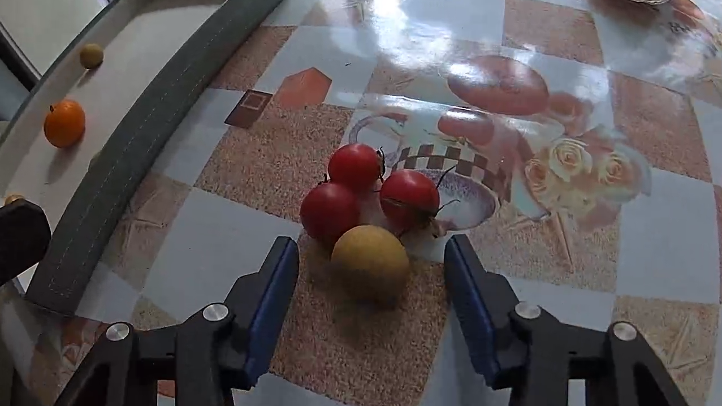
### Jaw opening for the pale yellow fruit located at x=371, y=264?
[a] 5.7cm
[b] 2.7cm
b

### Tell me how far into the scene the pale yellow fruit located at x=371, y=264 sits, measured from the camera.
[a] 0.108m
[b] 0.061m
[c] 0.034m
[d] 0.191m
a

